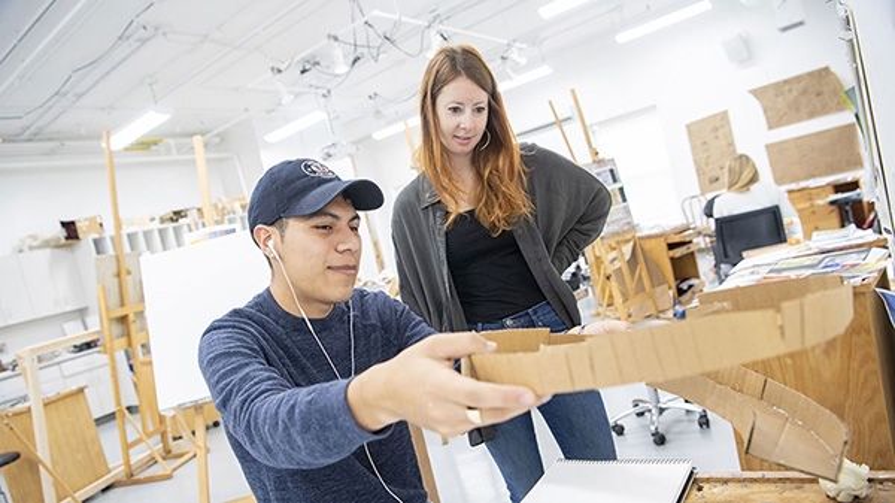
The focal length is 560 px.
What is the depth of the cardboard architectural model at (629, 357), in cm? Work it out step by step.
Opposite edges: (481, 332), (850, 438)
Real size ≈ 28.3 cm
Size in pixels = √((850 - 481)² + (438 - 332)²) = 384 px
Distance from the camera = focal length · real size / size in pixels = 560 · 28.3 / 384 = 41.3 cm
